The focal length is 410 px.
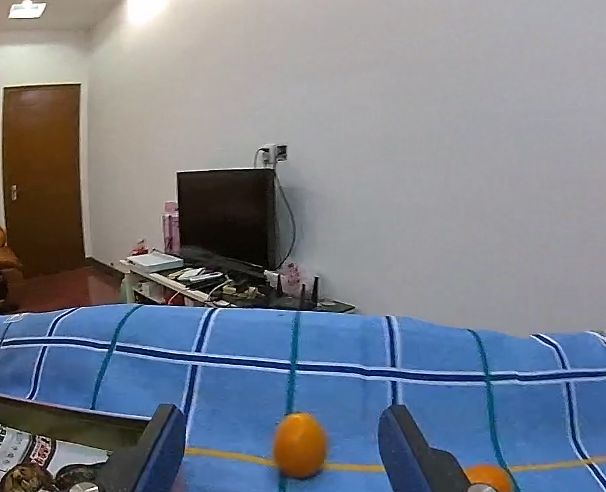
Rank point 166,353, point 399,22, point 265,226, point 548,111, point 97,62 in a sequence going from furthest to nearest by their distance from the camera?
point 97,62
point 265,226
point 399,22
point 548,111
point 166,353

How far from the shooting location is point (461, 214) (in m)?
1.304

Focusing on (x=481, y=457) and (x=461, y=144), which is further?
(x=461, y=144)

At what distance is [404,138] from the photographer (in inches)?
56.14

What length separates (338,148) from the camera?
1637mm

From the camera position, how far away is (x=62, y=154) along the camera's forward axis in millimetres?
3758

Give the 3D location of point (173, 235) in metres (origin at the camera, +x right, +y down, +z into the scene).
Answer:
(-0.782, -0.077, 2.398)

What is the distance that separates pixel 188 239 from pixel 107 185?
1.831m

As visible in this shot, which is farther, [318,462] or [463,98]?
[463,98]

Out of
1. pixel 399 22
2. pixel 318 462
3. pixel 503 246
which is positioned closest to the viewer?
pixel 318 462

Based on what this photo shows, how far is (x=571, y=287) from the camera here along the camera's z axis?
105.3cm

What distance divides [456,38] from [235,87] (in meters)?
1.221

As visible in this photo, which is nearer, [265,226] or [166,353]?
[166,353]

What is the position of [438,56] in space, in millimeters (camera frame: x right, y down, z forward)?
(477, -682, 1279)

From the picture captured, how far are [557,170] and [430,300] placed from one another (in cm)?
65.0

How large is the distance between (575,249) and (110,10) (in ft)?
14.023

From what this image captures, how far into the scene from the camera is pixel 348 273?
1.661 m

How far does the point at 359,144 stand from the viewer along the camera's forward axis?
1.566 meters

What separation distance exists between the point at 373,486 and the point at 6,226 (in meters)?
4.417

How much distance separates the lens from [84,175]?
3953mm

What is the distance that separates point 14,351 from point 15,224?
4.115 meters

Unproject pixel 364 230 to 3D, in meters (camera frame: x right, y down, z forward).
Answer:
(0.241, -0.065, 1.590)

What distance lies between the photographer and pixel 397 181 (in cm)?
146.7
